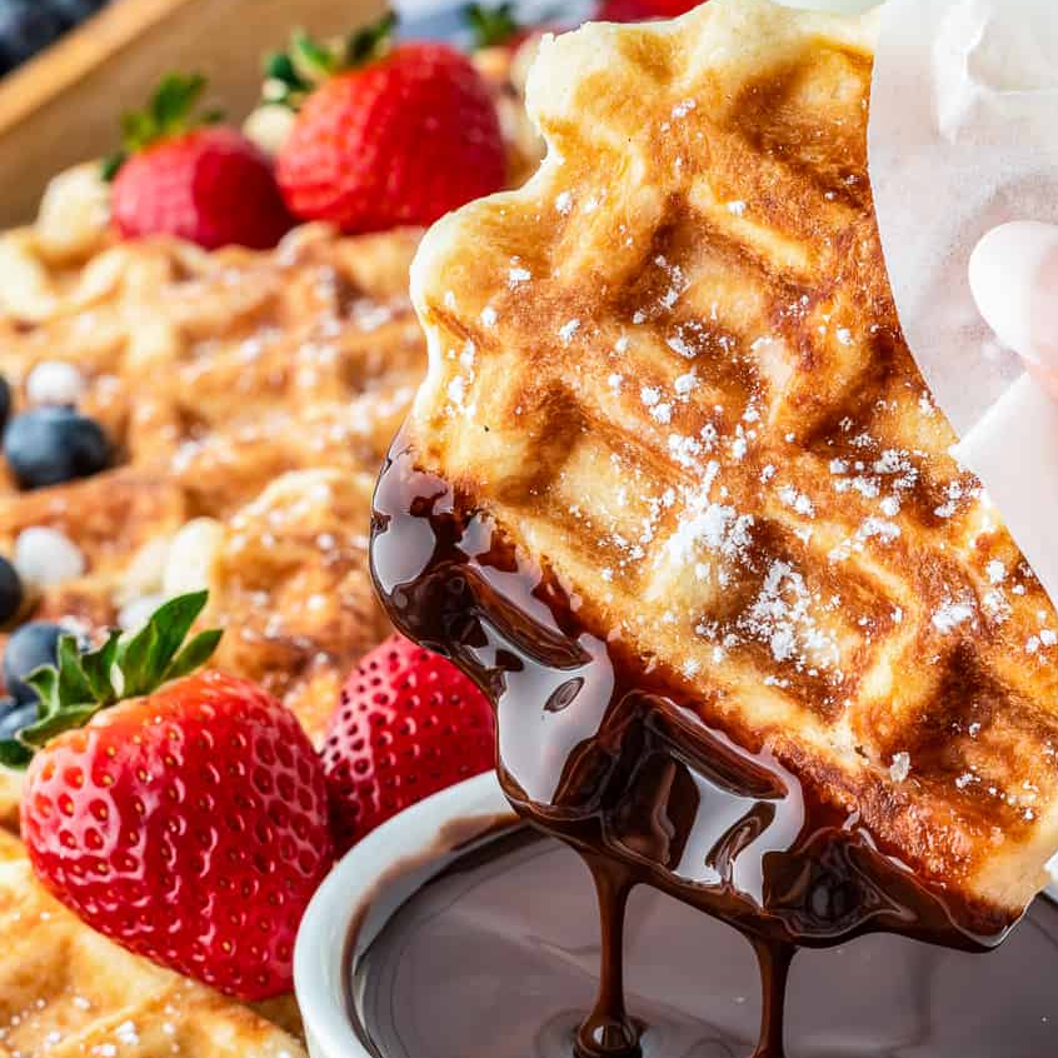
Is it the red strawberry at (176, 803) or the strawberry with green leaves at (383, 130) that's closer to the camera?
red strawberry
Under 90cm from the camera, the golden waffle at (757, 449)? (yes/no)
Yes.
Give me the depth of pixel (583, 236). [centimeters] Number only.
38.1
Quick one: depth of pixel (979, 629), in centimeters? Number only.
37.3
